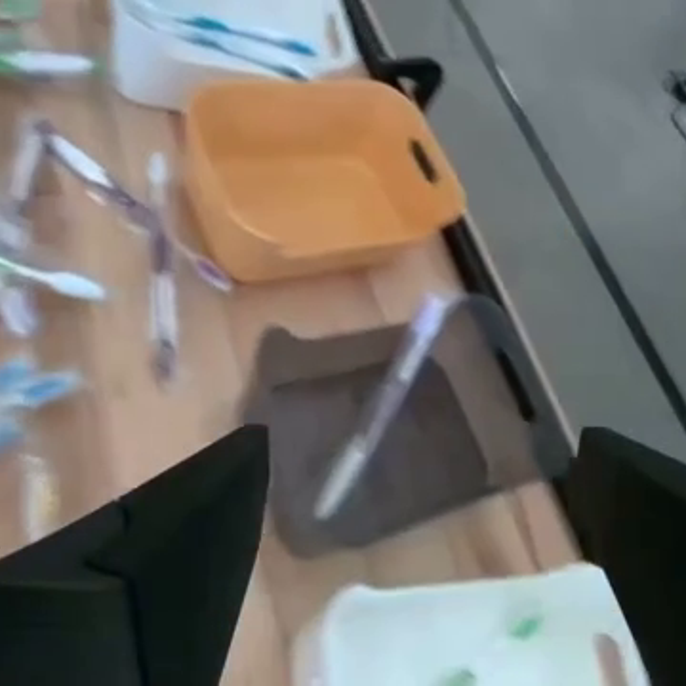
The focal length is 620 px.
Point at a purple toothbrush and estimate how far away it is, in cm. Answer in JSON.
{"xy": [376, 412], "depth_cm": 41.7}
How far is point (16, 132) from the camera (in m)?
0.452
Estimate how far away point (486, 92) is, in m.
2.416
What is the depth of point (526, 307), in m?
1.898
